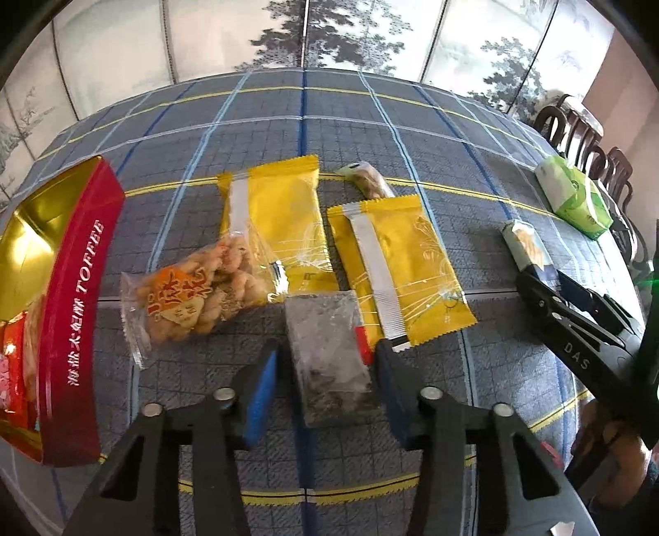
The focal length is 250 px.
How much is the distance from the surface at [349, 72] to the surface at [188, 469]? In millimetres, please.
I'd say 566 millimetres.
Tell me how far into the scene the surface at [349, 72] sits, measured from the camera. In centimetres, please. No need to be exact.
The depth is 35 centimetres.
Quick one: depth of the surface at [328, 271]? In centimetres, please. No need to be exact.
Around 15 centimetres.
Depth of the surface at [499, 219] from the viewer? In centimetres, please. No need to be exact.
Maybe 20 centimetres.
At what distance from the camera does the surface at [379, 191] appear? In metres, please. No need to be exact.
It's about 0.18 metres away.
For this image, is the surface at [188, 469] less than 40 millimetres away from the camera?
No.
